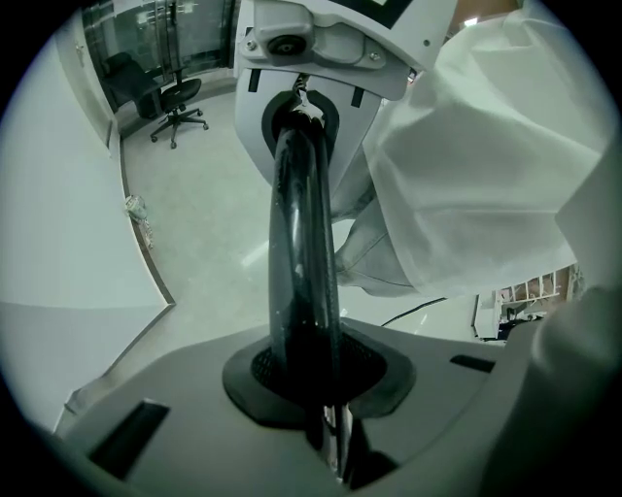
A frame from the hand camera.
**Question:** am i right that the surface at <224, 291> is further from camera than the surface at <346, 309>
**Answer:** no

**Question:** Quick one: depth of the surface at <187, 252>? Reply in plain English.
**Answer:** It's roughly 0.794 m from the lens.

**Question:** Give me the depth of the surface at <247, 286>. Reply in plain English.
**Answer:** Looks like 0.858 m.

